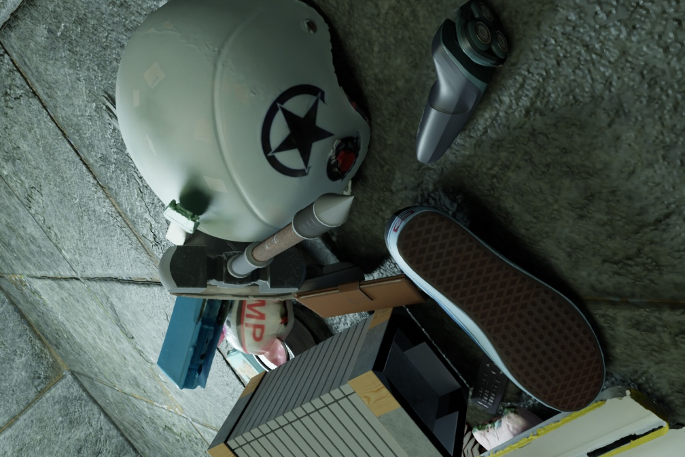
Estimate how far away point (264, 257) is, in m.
0.496
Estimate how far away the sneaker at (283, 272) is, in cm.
74.0
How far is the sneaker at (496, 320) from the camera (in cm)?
57.4
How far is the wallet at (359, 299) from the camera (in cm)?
66.7
